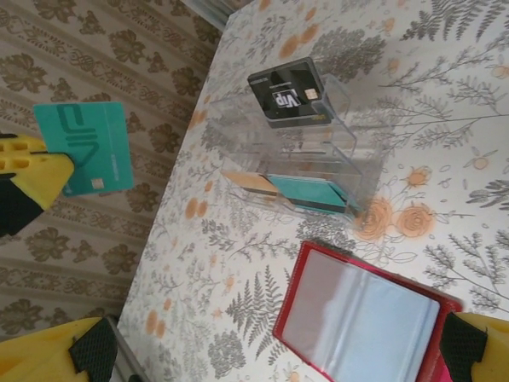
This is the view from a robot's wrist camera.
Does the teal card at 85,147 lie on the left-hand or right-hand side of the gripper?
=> Left.
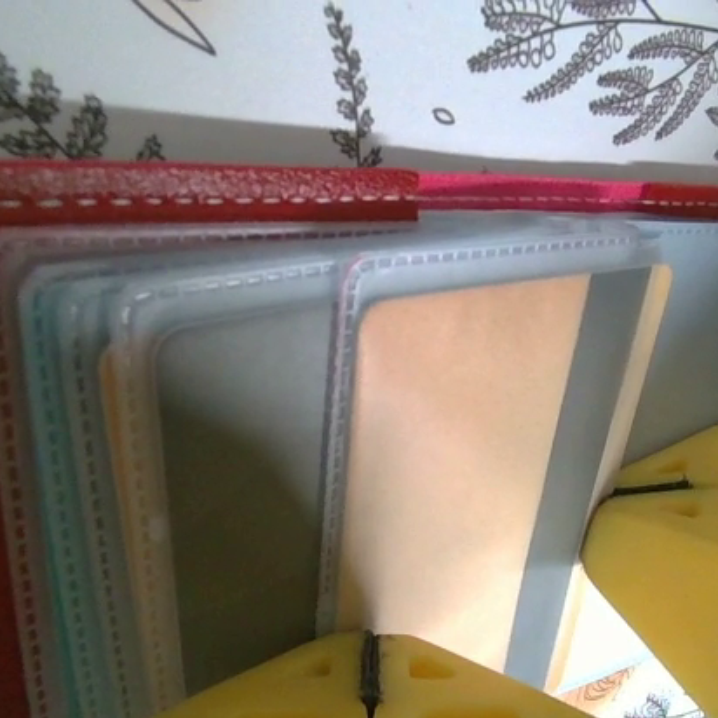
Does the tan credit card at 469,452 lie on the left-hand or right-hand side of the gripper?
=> Right.
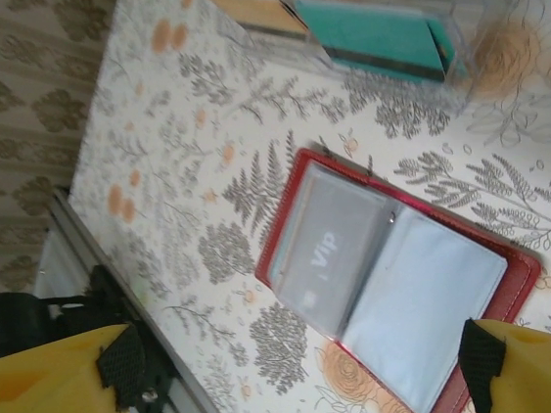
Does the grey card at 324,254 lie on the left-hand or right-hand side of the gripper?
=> Right.
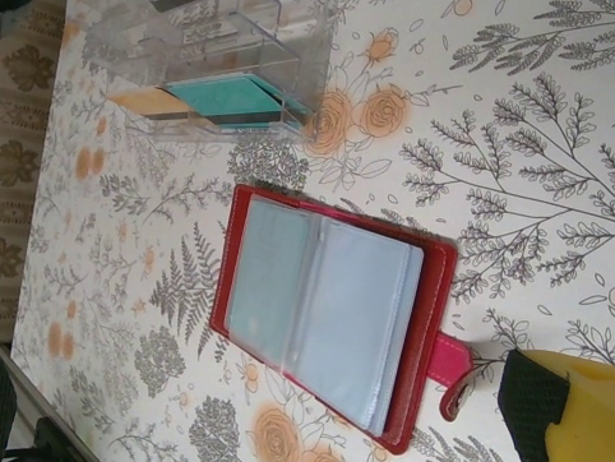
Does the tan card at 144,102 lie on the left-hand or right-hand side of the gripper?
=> Left.
